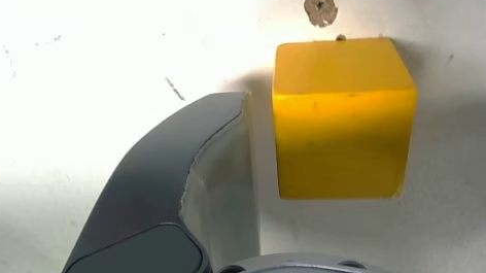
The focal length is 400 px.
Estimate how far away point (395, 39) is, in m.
0.14
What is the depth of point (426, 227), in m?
0.19
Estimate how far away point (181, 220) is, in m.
0.08
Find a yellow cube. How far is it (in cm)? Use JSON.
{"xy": [345, 94], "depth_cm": 11.0}
